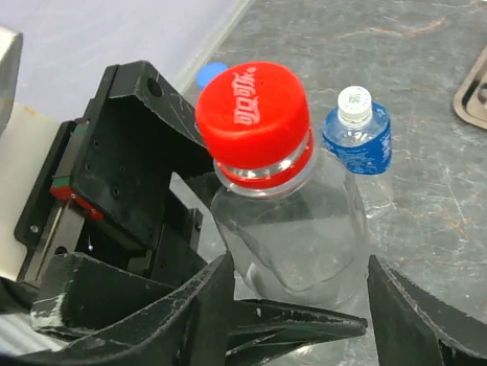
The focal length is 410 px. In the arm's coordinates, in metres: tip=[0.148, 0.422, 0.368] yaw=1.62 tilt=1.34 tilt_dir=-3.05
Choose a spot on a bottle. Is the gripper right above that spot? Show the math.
Bottle: pixel (287, 208)
Where the gripper would land: (300, 265)
Error right in the image ≈ 0.001 m
Error up in the image ≈ 0.010 m
Image right, in the arm's axes = (cos(yaw), sin(yaw)) = (cos(1.62), sin(1.62)) = (-0.049, 0.999)
Image up, in the arm's axes = (-sin(yaw), cos(yaw)) = (-0.999, -0.049)
Move = error right × image right + error up × image up = 0.001 × (-0.049, 0.999) + 0.010 × (-0.999, -0.049) = (-0.010, 0.001) m
Target = tip + move = (0.148, 0.422) + (-0.010, 0.001) = (0.138, 0.423) m
Length of the move = √((-0.010)² + 0.001²) = 0.010 m
Lined up (within 0.02 m)? 0.010 < 0.02, so yes
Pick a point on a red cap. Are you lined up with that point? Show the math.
Red cap: pixel (252, 111)
Where the gripper would land: (300, 265)
Error right in the image ≈ 0.001 m
Error up in the image ≈ 0.017 m
Image right, in the arm's axes = (cos(yaw), sin(yaw)) = (cos(1.62), sin(1.62)) = (-0.049, 0.999)
Image up, in the arm's axes = (-sin(yaw), cos(yaw)) = (-0.999, -0.049)
Move = error right × image right + error up × image up = 0.001 × (-0.049, 0.999) + 0.017 × (-0.999, -0.049) = (-0.017, 0.000) m
Target = tip + move = (0.148, 0.422) + (-0.017, 0.000) = (0.131, 0.422) m
Length of the move = √((-0.017)² + 0.000²) = 0.017 m
Lined up (within 0.02 m)? 0.017 < 0.02, so yes
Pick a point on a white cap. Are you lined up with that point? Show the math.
White cap: pixel (354, 100)
Where the gripper would land: (300, 265)
Error right in the image ≈ 0.022 m
Error up in the image ≈ 0.200 m
Image right, in the arm's axes = (cos(yaw), sin(yaw)) = (cos(1.62), sin(1.62)) = (-0.049, 0.999)
Image up, in the arm's axes = (-sin(yaw), cos(yaw)) = (-0.999, -0.049)
Move = error right × image right + error up × image up = 0.022 × (-0.049, 0.999) + 0.200 × (-0.999, -0.049) = (-0.201, 0.012) m
Target = tip + move = (0.148, 0.422) + (-0.201, 0.012) = (-0.053, 0.434) m
Length of the move = √((-0.201)² + 0.012²) = 0.201 m
Lined up (within 0.02 m)? 0.201 ≥ 0.02, so no
